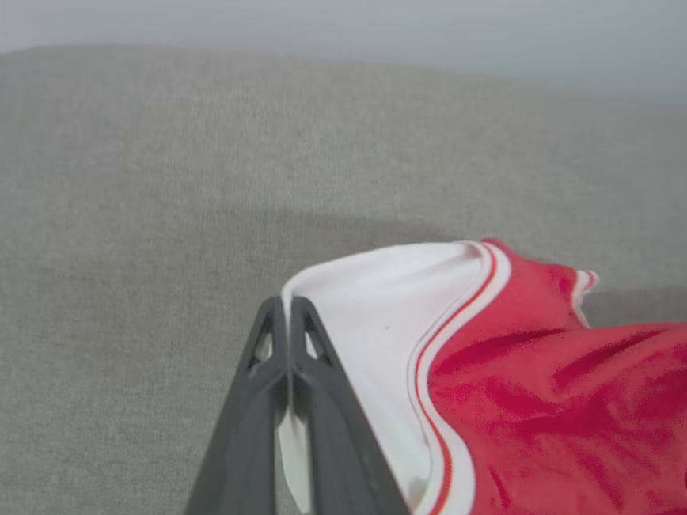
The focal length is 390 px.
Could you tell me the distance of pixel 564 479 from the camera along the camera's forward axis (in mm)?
199

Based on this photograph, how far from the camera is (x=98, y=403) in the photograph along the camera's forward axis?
0.624ft

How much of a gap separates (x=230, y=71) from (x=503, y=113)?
0.21 metres

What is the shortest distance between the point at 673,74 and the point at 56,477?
65.3 cm

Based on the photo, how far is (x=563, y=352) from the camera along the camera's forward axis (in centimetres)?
20.6

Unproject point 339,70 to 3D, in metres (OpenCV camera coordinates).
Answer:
(-0.003, -0.144, 0.297)

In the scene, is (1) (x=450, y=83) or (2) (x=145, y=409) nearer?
(2) (x=145, y=409)

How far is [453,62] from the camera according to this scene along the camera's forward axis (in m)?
0.42

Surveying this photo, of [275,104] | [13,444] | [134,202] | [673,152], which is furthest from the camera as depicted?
[673,152]

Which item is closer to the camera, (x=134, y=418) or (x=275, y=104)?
(x=134, y=418)

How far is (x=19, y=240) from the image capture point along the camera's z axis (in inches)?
8.16

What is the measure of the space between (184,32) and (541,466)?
442 mm

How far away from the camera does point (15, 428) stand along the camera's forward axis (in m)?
0.18

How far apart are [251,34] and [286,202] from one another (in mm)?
226

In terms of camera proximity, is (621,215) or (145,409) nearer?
(145,409)

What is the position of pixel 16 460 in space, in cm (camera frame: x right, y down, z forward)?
(-16.7, 10.5, 17.5)

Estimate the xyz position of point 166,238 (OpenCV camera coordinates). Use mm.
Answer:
(-108, -12, 225)

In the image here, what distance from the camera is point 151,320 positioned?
208 mm

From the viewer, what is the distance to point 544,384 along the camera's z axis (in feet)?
0.66

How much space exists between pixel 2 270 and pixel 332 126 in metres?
0.23

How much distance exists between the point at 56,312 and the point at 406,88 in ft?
0.94

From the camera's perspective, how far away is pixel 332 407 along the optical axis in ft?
0.22

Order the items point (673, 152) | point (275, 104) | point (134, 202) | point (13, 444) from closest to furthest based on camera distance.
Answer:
point (13, 444) < point (134, 202) < point (275, 104) < point (673, 152)
